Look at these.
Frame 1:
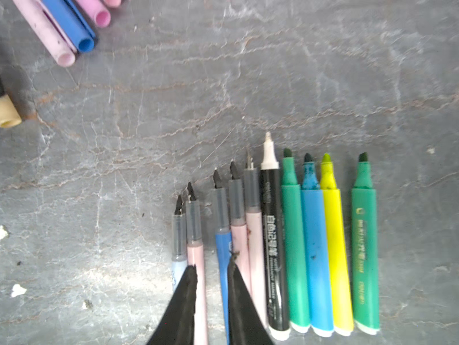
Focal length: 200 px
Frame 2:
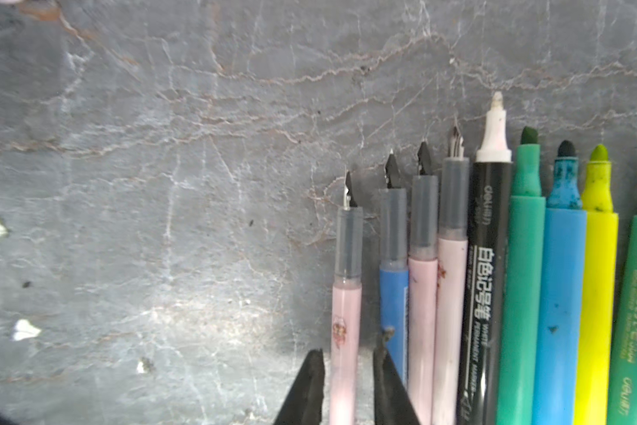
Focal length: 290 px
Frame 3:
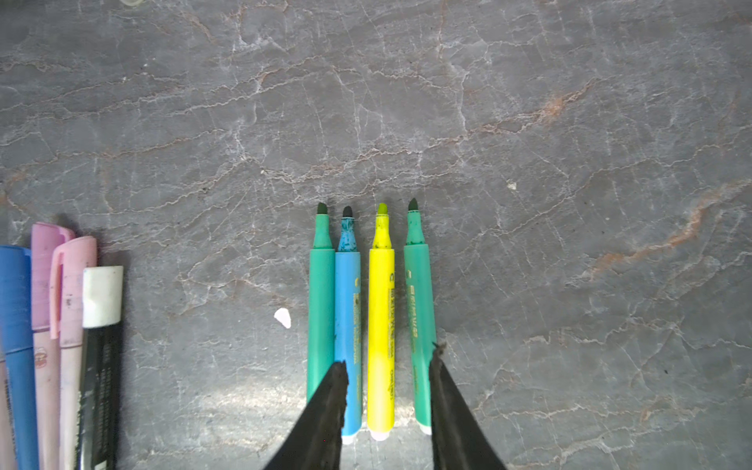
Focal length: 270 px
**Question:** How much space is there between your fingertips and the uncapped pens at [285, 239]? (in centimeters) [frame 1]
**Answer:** about 7.3 centimeters

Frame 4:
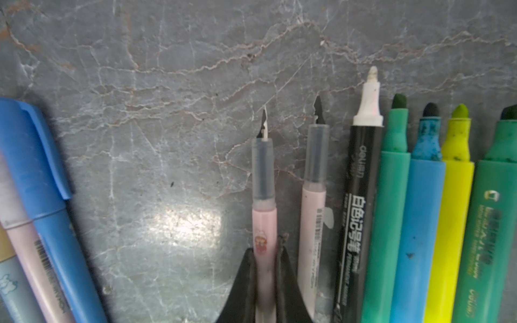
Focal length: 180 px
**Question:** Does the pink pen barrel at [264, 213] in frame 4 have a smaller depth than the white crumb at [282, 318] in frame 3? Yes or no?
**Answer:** yes

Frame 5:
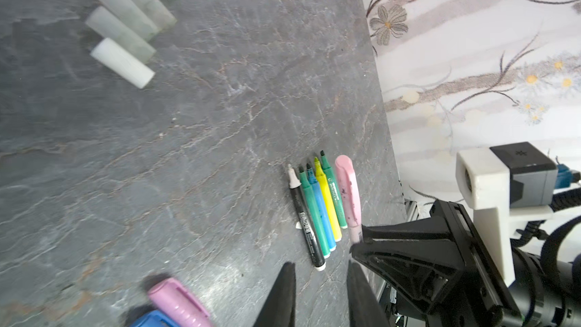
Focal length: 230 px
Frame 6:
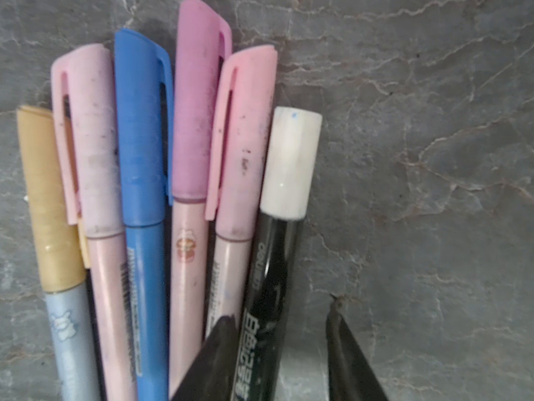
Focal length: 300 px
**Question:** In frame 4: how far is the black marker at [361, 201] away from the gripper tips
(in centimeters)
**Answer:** about 5.6 centimeters

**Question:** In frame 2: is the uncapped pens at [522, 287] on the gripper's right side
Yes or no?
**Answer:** yes

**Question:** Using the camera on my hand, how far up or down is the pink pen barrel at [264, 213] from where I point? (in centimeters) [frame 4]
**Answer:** up: 2.8 centimeters

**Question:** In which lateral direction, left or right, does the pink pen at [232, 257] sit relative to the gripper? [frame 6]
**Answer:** left

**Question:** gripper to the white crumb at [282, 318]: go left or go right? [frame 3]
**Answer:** left

